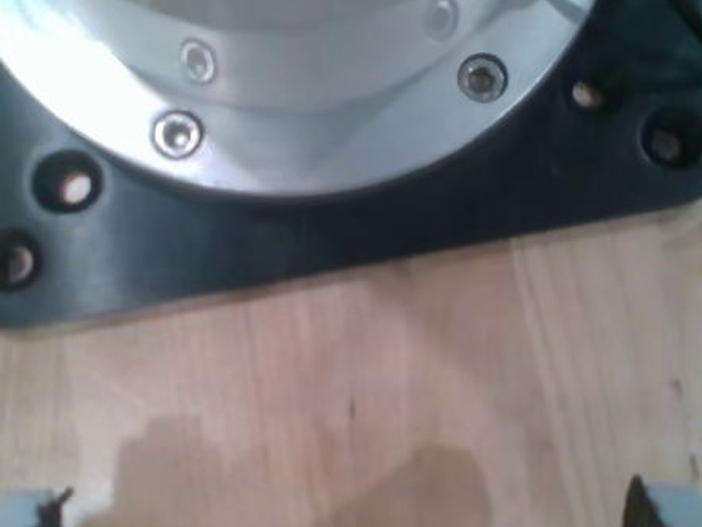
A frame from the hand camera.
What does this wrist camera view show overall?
A black plate with holes in it rests on a light wooden surface, with a shiny round metal part fixed on top of it. Small parts of what look like gripper fingers show in the two bottom corners, and soft shadows fall across the wood.
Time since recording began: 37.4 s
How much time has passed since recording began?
37.4 s have passed since recording began.
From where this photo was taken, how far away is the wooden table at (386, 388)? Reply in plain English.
Maybe 17.5 cm.
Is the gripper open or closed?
The gripper is open, with its fingertips far apart.
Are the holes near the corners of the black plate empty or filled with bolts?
They look empty, with light wood showing through them.
